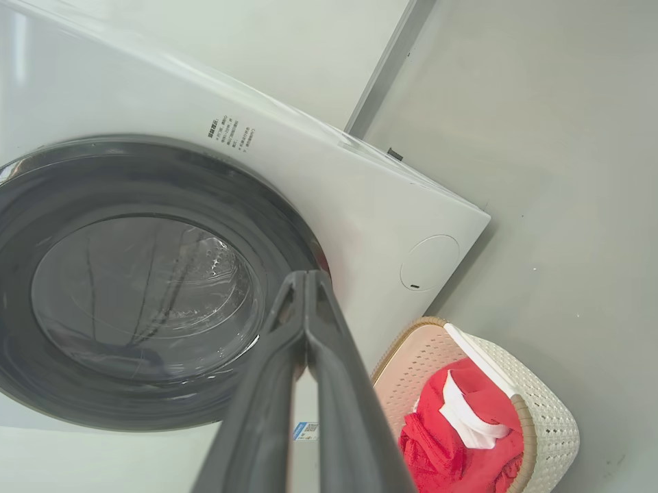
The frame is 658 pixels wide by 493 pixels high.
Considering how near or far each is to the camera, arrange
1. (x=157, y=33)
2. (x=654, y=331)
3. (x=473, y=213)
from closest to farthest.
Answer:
(x=654, y=331), (x=473, y=213), (x=157, y=33)

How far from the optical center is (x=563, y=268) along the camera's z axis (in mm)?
457

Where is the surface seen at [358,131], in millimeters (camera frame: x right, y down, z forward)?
(88, -342, 1047)

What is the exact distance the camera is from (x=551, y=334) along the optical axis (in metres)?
0.446

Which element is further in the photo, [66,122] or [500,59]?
[500,59]

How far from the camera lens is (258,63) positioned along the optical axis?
2.865ft

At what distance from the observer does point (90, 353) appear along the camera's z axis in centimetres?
49.2

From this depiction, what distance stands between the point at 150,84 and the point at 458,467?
1.988 ft

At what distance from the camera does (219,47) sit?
838mm

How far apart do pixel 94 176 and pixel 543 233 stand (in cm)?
58.4

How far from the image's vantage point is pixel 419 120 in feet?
2.847

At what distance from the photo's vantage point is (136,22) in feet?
2.526

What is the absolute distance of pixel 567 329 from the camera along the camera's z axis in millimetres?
430

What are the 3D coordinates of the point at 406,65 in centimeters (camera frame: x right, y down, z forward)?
(21.9, -51.5, 101.0)

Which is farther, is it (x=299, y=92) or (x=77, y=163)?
(x=299, y=92)

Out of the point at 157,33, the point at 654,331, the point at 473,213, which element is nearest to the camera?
the point at 654,331

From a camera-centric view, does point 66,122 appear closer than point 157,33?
Yes

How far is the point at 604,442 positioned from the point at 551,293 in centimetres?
18.7

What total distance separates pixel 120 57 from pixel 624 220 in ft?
1.959

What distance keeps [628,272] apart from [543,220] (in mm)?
137

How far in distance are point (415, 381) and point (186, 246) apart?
414 millimetres

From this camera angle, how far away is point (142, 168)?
37.7 centimetres

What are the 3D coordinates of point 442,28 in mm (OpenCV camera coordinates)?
(286, -550, 897)
